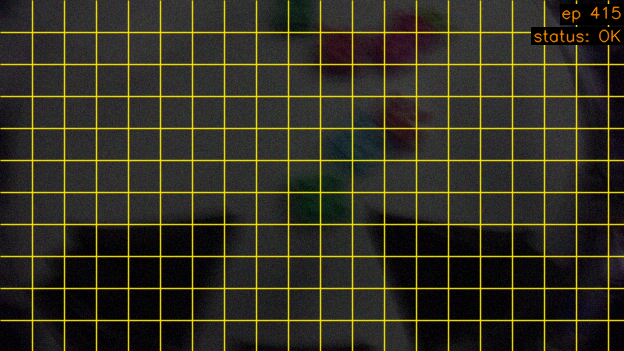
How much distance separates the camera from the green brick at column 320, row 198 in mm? 138 mm
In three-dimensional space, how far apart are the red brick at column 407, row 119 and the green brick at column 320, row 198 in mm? 82 mm
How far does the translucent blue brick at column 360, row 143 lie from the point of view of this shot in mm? 138 mm
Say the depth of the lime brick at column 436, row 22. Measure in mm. 154 mm
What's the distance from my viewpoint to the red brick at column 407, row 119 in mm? 142 mm
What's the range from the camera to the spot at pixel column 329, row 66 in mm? 156 mm
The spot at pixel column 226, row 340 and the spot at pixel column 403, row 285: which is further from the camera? The spot at pixel column 226, row 340
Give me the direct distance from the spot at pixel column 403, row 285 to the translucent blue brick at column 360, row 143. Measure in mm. 89 mm
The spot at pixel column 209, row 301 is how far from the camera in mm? 138 mm
